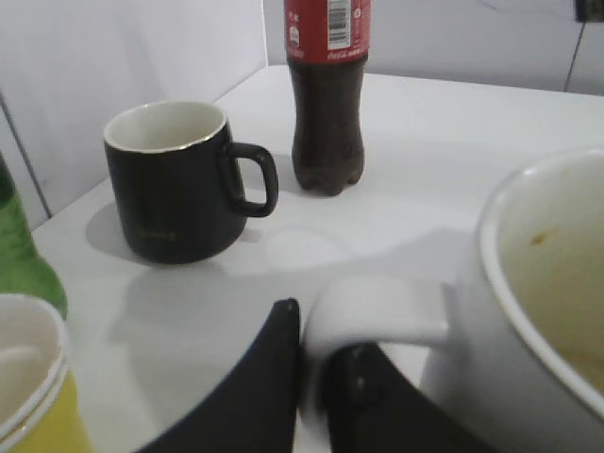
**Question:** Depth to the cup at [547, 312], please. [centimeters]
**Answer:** 13.1 centimeters

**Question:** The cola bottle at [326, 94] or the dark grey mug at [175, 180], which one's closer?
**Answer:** the dark grey mug

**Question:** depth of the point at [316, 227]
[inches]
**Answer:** 14.0 inches

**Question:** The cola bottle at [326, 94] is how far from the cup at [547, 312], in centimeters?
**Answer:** 24.6 centimeters

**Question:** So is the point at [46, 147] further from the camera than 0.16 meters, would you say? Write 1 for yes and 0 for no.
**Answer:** 1

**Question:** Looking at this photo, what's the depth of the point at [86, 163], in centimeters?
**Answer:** 40.4 centimeters

